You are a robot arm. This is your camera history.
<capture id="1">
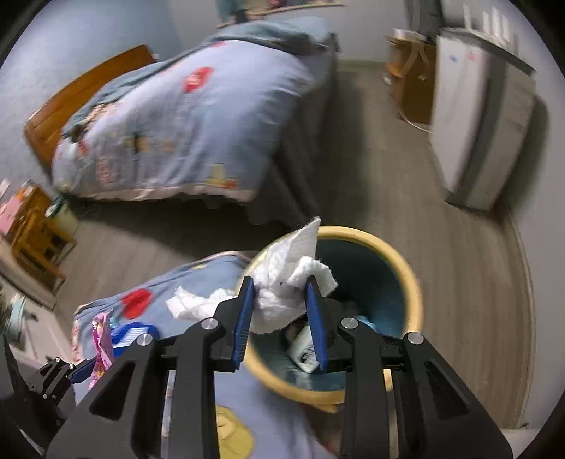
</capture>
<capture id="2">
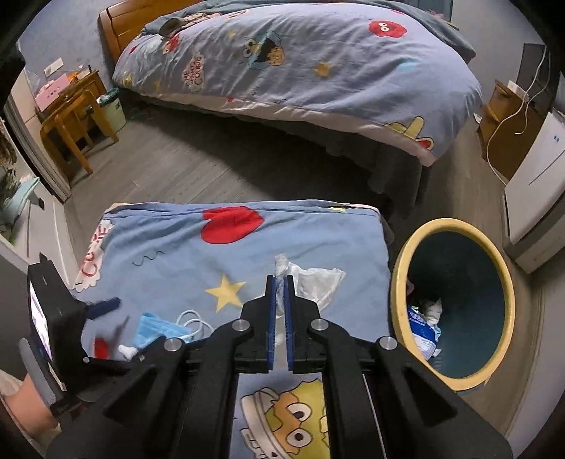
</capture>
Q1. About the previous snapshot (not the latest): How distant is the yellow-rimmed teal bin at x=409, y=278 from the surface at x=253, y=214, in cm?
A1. 39.0 cm

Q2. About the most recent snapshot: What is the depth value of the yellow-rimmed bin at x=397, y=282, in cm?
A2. 22.8 cm

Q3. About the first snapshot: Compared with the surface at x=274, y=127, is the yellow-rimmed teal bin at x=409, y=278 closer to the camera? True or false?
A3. true

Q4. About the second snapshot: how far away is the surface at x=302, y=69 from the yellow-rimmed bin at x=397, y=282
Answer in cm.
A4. 45.9 cm

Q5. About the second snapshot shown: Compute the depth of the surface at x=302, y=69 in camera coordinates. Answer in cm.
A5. 38.2 cm

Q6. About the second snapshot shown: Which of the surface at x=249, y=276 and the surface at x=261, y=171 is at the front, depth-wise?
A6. the surface at x=249, y=276

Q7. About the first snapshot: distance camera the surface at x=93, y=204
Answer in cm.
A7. 119.5 cm

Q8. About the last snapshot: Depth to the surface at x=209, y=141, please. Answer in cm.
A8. 82.9 cm

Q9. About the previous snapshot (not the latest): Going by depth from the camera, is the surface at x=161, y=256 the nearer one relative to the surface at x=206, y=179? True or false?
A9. false

